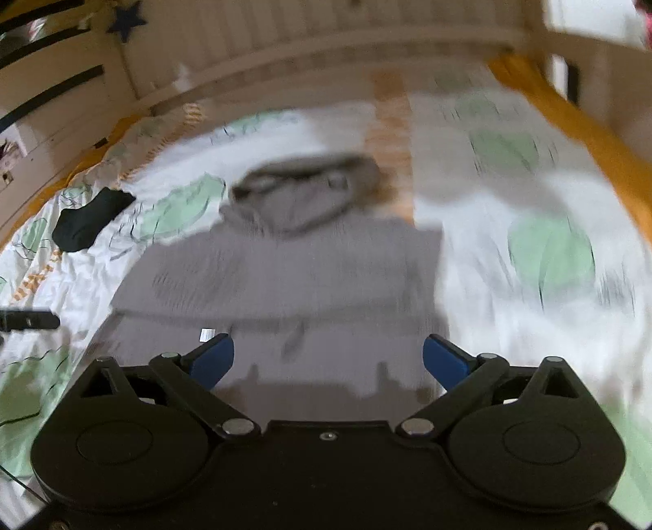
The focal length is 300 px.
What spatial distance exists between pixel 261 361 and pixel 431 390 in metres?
0.150

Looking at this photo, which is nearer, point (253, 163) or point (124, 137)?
point (253, 163)

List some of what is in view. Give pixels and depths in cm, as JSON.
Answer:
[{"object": "pale wooden headboard", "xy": [326, 49], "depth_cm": 95.9}]

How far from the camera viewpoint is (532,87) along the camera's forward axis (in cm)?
63.3

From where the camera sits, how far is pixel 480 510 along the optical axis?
3.3 centimetres

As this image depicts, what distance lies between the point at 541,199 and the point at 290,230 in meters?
0.357

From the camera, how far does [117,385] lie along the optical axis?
0.062 metres

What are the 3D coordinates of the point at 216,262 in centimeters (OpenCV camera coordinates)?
(-15.4, -0.8, 38.7)

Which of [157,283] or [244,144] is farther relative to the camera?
[244,144]

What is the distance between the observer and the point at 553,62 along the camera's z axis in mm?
632

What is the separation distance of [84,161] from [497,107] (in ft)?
5.097

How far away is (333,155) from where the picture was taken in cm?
46.9

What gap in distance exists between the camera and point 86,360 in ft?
0.947

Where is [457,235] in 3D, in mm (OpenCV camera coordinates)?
(148, -39, 333)

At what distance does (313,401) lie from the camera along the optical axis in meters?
0.224

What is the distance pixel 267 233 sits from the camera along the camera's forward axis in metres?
0.400

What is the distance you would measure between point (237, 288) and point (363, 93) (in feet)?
2.625

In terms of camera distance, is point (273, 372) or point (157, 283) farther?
point (157, 283)
